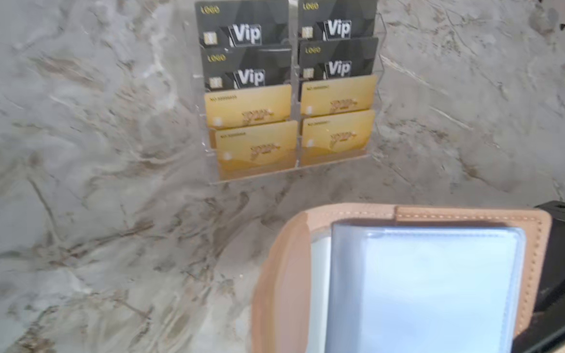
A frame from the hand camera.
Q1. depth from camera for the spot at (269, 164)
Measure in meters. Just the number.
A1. 0.359

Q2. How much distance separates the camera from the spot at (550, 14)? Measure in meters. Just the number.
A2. 0.654

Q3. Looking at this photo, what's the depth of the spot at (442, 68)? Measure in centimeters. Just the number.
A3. 49.0

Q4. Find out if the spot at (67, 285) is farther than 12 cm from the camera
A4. Yes.

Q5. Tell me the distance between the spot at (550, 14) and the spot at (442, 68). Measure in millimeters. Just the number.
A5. 352

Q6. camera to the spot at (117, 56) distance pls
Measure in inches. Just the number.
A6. 15.2

